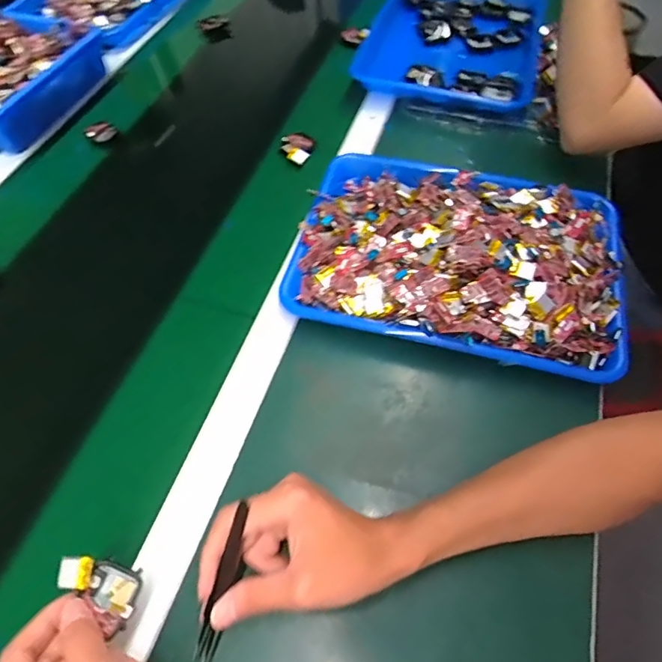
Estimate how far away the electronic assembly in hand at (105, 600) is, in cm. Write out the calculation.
Endpoints: (57, 579), (133, 610)
Actual span: about 5.6 cm
Span in the image = sqrt((133 - 57)^2 + (610 - 579)^2) = 82 px
Focal length: about 480 px
Depth = focal length * actual span / span in the image = 480 * 5.6 / 82 = 32.8 cm
